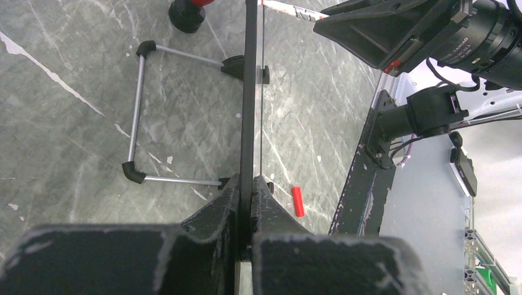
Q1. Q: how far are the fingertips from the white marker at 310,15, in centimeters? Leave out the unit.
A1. 20.1

